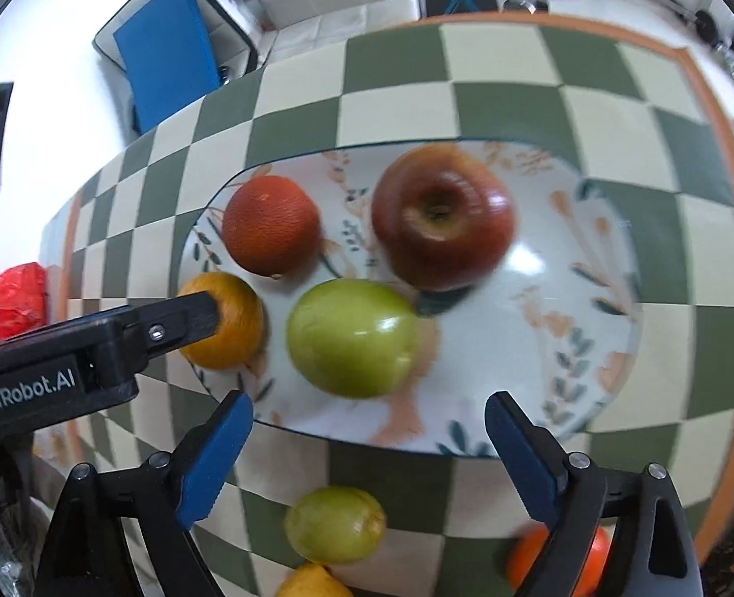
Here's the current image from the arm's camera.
Depth of point 300,292 from the viewer?
About 0.183 m

How far are point 338,312 and point 232,252 from each other?
About 0.068 m

In this picture, how far from the camera is point 338,312?
About 0.126 m

How far into the scene is point 200,440, counting from the camera?
About 0.077 m

closer one? point 353,300 / point 232,252
Point 353,300

Estimate the distance from the camera to point 484,216.
About 0.105 m

